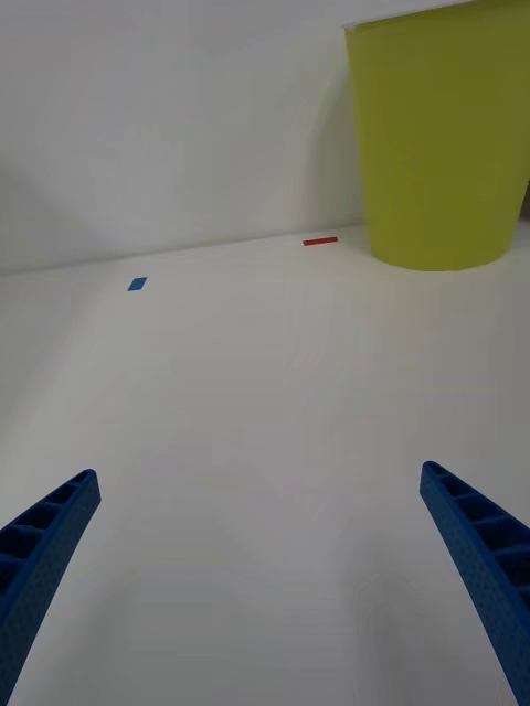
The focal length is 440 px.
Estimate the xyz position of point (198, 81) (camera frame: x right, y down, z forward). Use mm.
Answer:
(-77, -322, 505)

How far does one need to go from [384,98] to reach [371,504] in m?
0.347

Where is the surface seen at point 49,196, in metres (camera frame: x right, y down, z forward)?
(-0.291, -0.215, 0.584)

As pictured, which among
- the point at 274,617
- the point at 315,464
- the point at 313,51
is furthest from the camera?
the point at 313,51

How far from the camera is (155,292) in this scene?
519 millimetres

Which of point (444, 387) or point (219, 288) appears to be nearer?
point (444, 387)

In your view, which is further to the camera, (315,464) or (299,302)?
(299,302)

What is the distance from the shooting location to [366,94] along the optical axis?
15.74 inches

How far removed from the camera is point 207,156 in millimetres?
555

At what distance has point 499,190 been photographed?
1.339 feet

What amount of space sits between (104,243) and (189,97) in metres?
0.231

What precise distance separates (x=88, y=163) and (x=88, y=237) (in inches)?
4.05

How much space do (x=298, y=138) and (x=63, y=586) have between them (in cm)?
52.7

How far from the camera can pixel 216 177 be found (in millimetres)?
571

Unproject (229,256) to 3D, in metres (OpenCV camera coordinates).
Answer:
(-0.046, -0.133, 0.583)

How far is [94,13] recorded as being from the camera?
18.43 inches

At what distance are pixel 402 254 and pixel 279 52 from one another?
0.271 meters

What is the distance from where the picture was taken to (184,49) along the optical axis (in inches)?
19.19

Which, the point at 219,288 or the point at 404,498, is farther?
the point at 219,288

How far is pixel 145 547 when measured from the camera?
23.8cm

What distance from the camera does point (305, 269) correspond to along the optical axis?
0.511 metres

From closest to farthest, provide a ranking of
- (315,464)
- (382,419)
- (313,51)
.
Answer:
(315,464), (382,419), (313,51)

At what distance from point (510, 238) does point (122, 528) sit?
1.546ft
